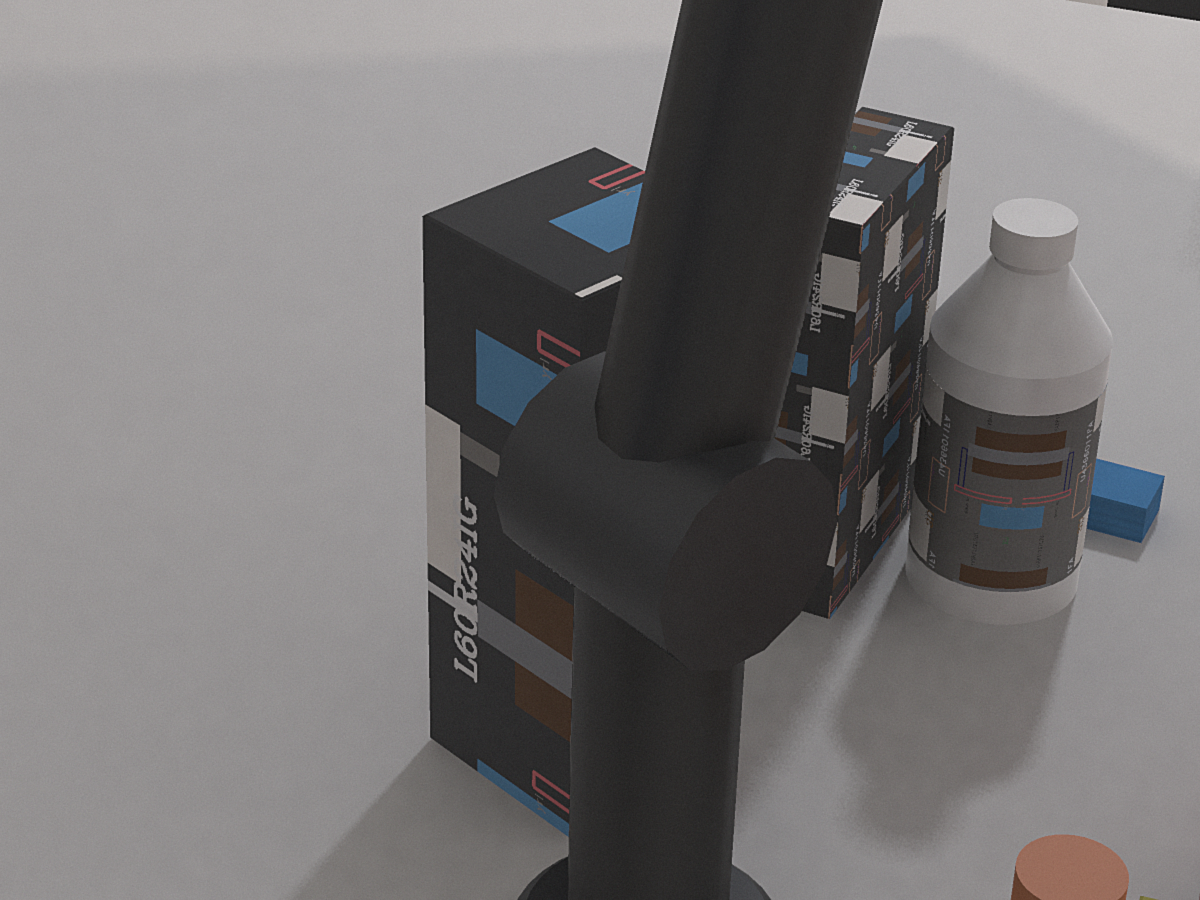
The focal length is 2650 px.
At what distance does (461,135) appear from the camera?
1.335 metres

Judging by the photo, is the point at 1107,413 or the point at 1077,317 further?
the point at 1107,413

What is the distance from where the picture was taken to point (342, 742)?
92.3 centimetres

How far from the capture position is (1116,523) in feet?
3.410

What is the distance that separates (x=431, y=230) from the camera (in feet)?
2.673

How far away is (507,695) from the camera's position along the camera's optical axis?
87.9cm

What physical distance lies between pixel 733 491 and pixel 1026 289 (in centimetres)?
29.0

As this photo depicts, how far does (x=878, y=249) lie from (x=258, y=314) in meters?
0.355

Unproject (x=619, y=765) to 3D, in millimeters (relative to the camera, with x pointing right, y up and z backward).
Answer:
(5, -88, -738)

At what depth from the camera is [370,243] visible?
4.053 feet

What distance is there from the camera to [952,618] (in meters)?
0.994

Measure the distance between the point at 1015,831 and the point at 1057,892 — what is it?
195mm

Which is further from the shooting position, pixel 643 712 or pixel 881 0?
pixel 643 712

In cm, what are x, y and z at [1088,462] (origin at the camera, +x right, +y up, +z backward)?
(17.9, -0.5, -96.8)

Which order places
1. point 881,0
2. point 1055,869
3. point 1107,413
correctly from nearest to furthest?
1. point 881,0
2. point 1055,869
3. point 1107,413

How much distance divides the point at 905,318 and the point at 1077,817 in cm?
19.7

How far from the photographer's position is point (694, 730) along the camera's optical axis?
73.1cm
